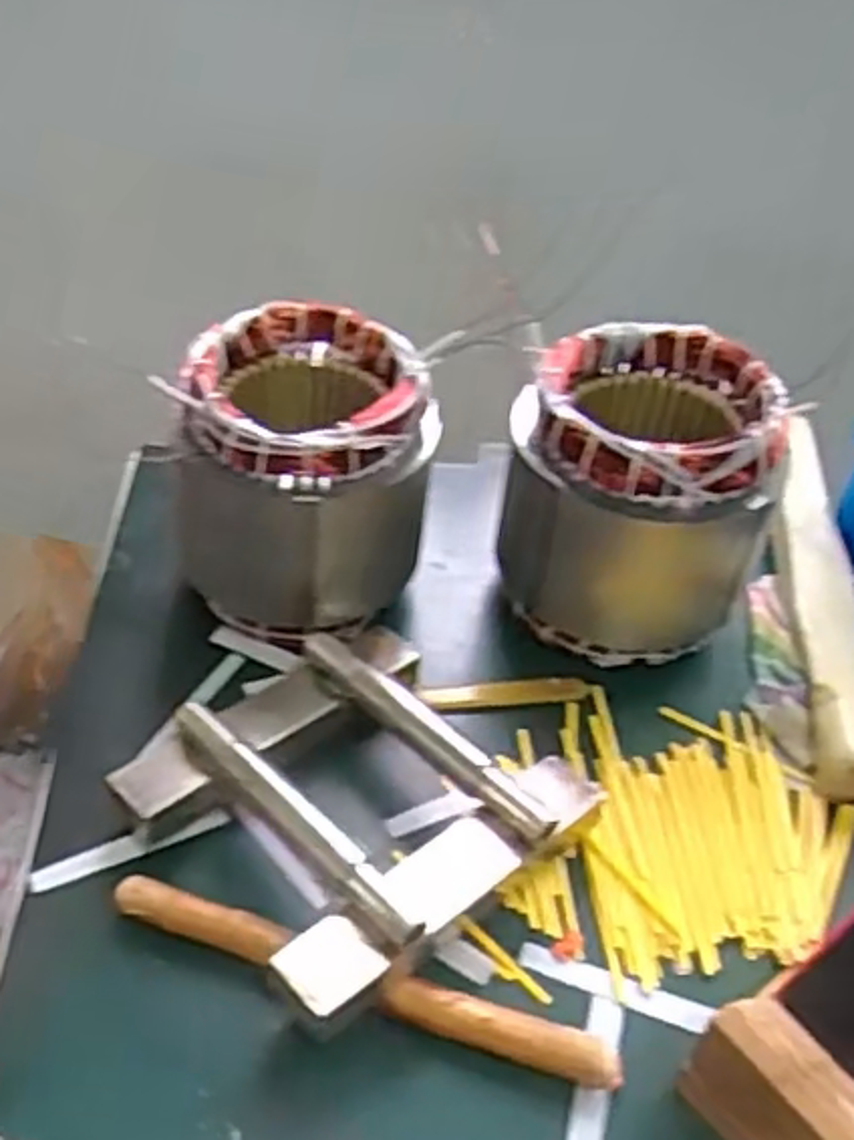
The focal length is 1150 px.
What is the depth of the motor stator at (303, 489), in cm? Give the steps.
Opposite edges: (292, 299), (292, 639)
Physical span ~ 21.0 cm
Span in the image = 639 - 299 = 340 px
Distance from the camera = focal length * physical span / span in the image = 1150 * 21.0 / 340 = 71.0 cm
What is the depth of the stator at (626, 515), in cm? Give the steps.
Opposite edges: (639, 321), (639, 664)
Physical span ~ 21.2 cm
Span in the image = 664 - 321 = 343 px
Distance from the camera = focal length * physical span / span in the image = 1150 * 21.2 / 343 = 71.1 cm
